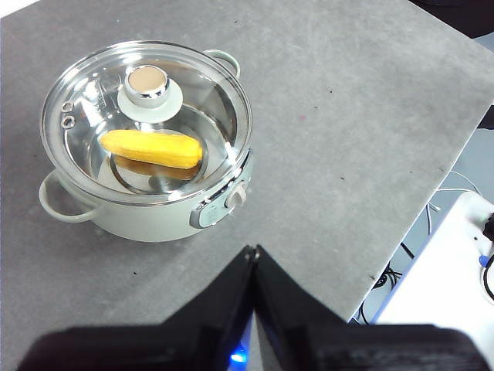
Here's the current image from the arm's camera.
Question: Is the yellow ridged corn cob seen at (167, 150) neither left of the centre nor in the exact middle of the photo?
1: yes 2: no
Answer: 2

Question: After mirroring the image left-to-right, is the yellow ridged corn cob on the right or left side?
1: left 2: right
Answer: 2

